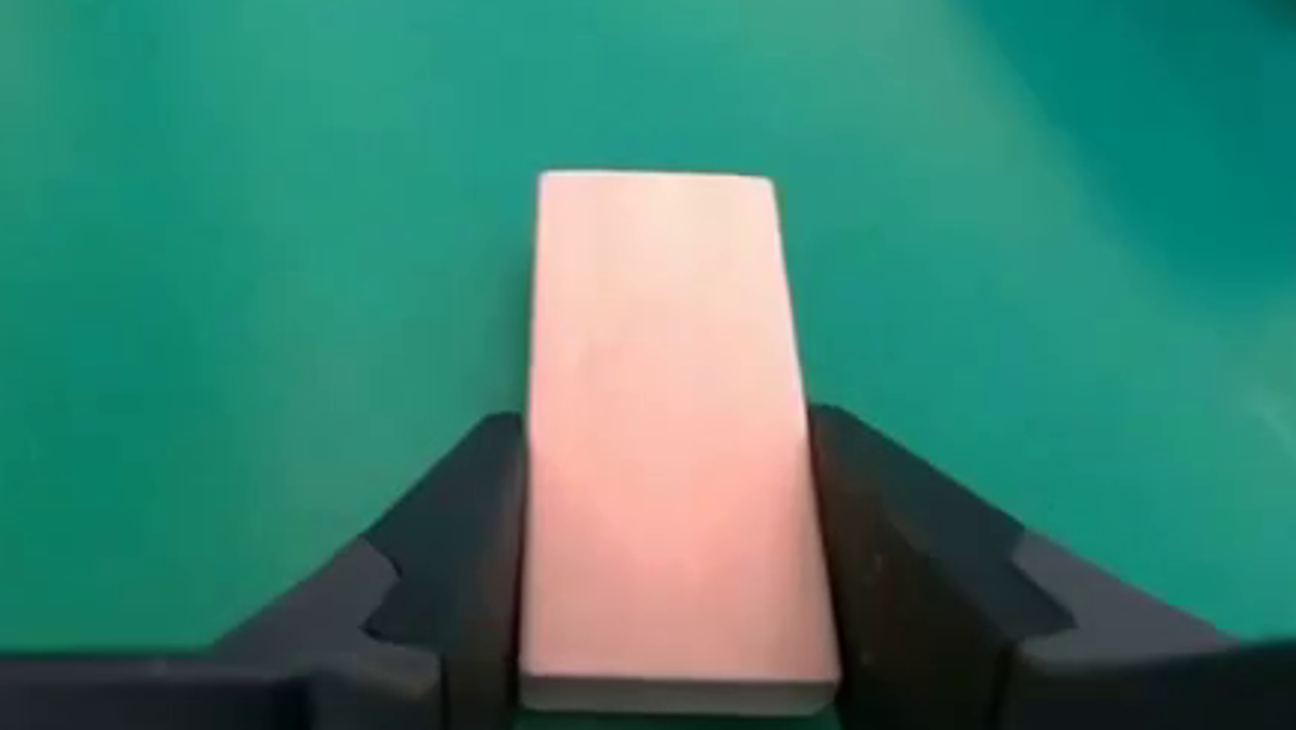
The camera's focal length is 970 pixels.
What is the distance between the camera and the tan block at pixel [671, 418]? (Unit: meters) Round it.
0.10 m.
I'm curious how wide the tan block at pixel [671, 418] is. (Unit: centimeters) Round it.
3 cm.
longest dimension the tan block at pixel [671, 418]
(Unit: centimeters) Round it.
6 cm.
